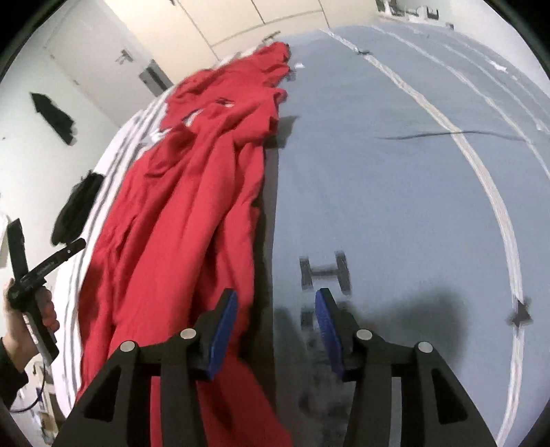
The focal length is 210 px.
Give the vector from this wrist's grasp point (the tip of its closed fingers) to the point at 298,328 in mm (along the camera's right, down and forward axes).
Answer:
(17, 32, 23)

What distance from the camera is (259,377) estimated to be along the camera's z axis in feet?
0.47

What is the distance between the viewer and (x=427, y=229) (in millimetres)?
146

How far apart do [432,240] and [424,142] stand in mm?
121

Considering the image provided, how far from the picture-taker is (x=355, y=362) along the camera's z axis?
0.07 metres

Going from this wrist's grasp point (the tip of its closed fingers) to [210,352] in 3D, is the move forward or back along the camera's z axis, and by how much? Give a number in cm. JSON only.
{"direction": "back", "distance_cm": 6.0}

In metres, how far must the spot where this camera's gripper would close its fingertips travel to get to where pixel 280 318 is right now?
0.04

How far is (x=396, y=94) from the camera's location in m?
0.22

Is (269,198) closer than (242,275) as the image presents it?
No

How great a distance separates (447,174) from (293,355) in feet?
0.73

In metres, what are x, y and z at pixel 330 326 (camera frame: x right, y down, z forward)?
(0.024, 0.039, 0.086)

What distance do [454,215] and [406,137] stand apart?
10.8cm

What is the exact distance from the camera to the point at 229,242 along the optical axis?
18.0cm

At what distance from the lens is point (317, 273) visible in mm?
167

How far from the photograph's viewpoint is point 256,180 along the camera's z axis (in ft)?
0.68

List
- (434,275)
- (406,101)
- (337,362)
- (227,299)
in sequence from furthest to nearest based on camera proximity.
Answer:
(406,101) > (434,275) > (227,299) > (337,362)

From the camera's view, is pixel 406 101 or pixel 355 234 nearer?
pixel 355 234

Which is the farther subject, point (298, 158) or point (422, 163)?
point (298, 158)

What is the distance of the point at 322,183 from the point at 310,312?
12.2cm

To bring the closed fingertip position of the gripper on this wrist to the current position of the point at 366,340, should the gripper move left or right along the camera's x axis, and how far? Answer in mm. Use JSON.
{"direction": "right", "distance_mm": 35}

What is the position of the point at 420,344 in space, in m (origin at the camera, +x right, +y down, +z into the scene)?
(0.060, 0.043, 0.064)

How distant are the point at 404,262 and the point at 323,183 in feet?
0.35

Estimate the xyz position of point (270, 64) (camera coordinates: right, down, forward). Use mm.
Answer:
(-12, -408, 369)

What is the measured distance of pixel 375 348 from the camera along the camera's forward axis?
0.216ft

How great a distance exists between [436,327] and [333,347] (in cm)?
10.5

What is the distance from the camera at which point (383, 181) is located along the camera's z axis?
0.583 feet

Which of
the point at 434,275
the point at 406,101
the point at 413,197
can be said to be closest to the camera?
the point at 434,275
